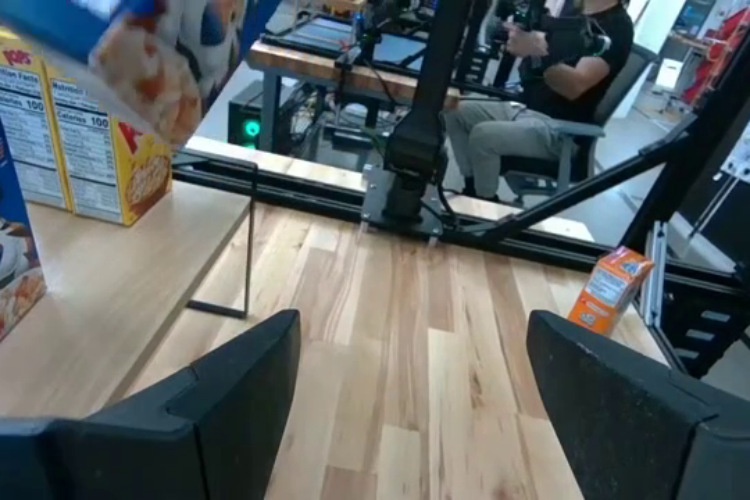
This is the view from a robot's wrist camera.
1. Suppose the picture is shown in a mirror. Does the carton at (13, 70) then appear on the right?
Yes.
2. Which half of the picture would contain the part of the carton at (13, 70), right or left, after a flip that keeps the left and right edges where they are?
Left.
